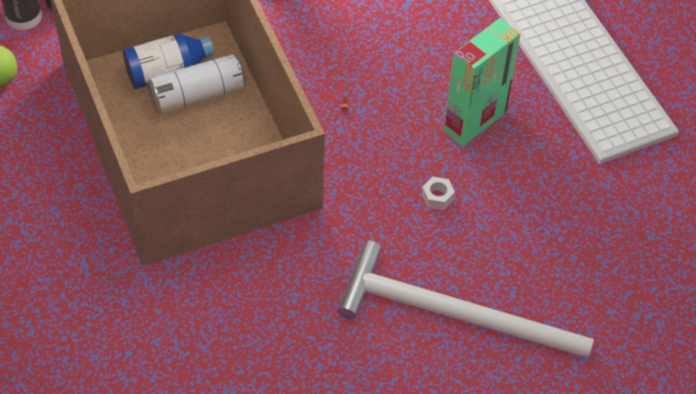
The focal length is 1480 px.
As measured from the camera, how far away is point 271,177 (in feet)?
6.34

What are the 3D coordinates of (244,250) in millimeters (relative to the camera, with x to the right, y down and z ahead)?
(-139, 73, 1999)

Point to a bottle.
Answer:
[164, 57]

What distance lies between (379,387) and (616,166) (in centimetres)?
49.3

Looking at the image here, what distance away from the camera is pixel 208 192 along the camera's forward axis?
1904 millimetres

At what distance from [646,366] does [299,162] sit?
0.52 meters

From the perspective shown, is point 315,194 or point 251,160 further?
point 315,194

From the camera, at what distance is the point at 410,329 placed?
193.5cm

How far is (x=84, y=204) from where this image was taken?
80.10 inches

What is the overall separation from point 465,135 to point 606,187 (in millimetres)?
211

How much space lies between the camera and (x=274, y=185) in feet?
6.40

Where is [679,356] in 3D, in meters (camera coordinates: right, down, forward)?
(0.432, 0.208, 1.923)

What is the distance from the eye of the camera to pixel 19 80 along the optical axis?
215.8 cm

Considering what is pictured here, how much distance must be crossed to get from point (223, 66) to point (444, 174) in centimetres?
35.0

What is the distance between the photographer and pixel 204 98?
2.11 metres

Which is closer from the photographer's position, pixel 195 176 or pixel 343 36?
pixel 195 176

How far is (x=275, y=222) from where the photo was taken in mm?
2021

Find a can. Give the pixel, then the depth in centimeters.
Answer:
(196, 84), 209.8 centimeters

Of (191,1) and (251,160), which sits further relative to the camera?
(191,1)
